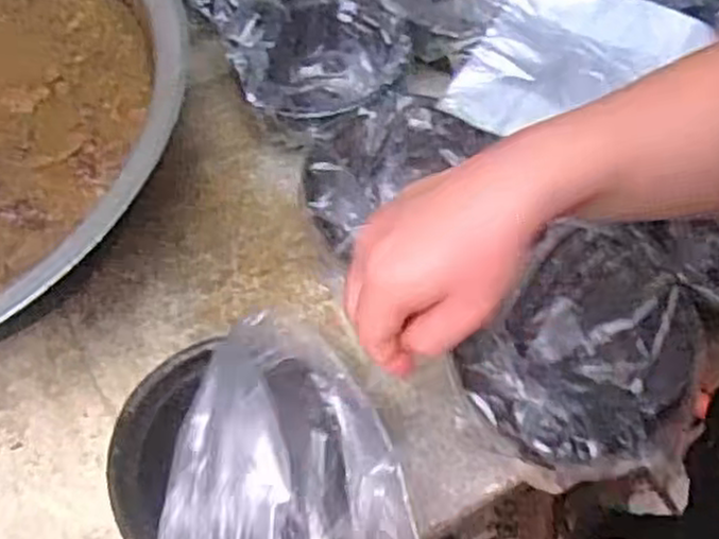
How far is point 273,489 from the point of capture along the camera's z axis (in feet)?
1.371

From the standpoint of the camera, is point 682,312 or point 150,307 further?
point 150,307

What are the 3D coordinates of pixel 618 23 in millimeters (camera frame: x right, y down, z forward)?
(220, -210, 654)

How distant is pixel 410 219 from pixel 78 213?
28.0 centimetres

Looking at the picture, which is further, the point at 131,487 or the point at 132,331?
the point at 132,331

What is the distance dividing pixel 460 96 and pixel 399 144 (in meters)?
0.063

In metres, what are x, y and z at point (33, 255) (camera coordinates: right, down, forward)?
(-0.220, -0.011, 0.519)

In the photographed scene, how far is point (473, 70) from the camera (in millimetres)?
631

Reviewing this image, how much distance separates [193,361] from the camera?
52.7cm

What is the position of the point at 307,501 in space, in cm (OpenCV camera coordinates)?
(-3.0, 13.0, 45.0)

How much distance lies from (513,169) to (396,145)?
0.286m

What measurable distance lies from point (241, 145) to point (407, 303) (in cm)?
39.5

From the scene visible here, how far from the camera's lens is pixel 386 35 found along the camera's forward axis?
0.677 metres

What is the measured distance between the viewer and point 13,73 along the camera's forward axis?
1.897 feet

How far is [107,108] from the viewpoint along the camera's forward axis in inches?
22.61

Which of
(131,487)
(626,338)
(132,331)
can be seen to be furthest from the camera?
(132,331)

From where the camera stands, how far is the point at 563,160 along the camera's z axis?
35.9cm

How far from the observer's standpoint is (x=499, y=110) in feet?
2.004

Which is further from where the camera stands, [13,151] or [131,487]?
[13,151]

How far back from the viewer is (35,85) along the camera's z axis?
0.578 metres

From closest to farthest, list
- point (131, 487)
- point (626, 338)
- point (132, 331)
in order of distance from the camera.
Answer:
point (131, 487)
point (626, 338)
point (132, 331)

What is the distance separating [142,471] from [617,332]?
0.329 meters

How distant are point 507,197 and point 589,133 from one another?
0.185 ft
